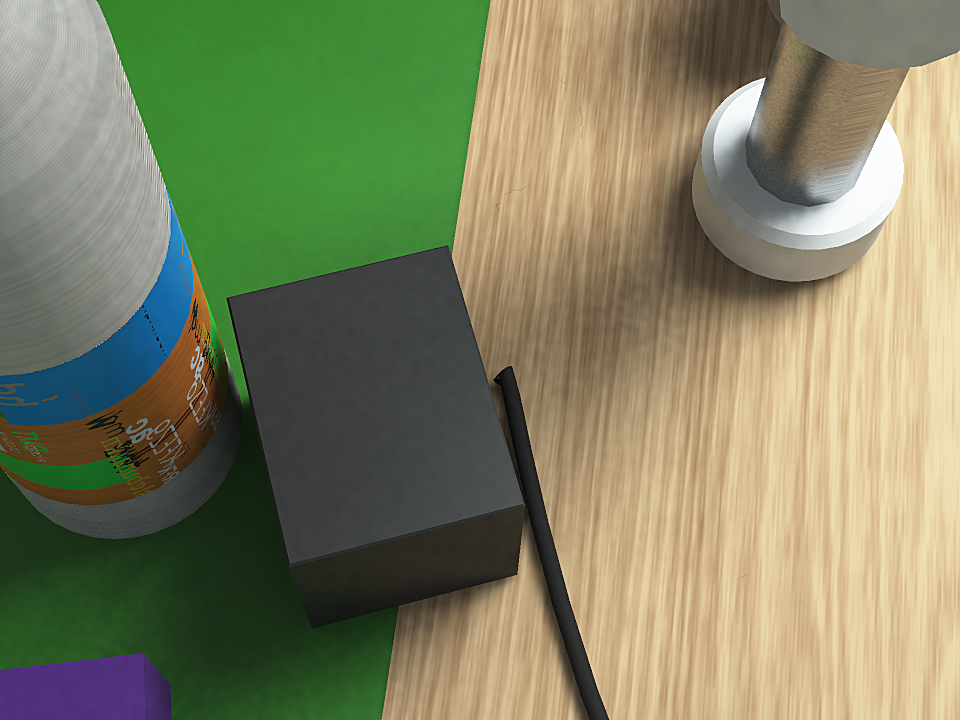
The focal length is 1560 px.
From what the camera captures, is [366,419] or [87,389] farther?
[366,419]

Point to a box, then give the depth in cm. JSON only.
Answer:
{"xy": [379, 436], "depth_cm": 49.5}

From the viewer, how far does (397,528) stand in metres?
0.483

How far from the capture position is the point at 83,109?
0.360 metres

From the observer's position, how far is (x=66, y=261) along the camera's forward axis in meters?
0.385

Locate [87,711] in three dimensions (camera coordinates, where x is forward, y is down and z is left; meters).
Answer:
(0.493, 0.111, 0.124)

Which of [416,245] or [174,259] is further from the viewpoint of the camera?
[416,245]

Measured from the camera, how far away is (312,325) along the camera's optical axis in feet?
1.672

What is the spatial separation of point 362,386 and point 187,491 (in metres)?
0.091

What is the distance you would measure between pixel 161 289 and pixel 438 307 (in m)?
0.105

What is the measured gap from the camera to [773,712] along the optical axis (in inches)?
21.40

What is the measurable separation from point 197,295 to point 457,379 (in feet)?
0.283

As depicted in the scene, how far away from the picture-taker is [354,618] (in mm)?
556

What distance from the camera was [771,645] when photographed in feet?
1.813

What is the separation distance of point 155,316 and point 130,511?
120mm

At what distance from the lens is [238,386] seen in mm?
590

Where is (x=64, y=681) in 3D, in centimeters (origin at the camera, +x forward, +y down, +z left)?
(49.7, 10.2, 13.2)

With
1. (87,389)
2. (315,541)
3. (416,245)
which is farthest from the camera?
(416,245)
